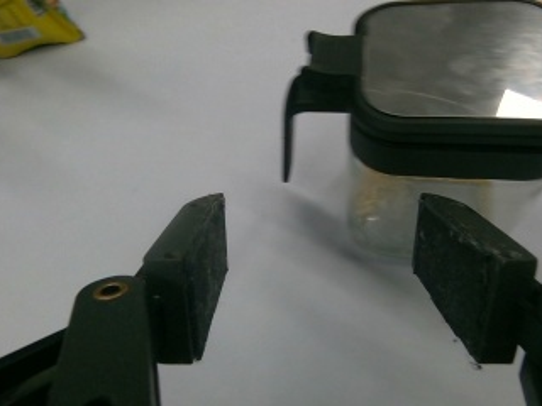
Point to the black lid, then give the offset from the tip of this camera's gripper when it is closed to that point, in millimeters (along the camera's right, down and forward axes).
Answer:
[464,65], offset (49, -52, 6)

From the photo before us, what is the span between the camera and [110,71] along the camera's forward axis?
298mm

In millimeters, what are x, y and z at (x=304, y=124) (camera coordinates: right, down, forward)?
(21, -50, 233)

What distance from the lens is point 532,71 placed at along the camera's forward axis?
4.39 inches

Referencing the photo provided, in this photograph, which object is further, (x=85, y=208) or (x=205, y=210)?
(x=85, y=208)

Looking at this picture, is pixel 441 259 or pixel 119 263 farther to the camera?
pixel 119 263

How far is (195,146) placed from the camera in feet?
0.776

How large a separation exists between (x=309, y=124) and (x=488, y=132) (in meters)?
0.138

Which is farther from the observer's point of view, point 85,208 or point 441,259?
point 85,208

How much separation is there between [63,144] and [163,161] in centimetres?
7.9

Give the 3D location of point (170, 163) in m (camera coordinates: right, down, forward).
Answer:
(-0.062, -0.025, 0.232)

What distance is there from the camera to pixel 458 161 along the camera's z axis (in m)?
0.103

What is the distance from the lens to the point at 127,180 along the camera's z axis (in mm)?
229

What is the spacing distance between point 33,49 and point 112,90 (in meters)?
0.114

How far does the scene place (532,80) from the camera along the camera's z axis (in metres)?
0.109

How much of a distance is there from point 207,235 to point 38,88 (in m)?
0.290

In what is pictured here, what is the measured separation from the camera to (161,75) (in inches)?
11.21

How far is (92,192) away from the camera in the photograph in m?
0.228
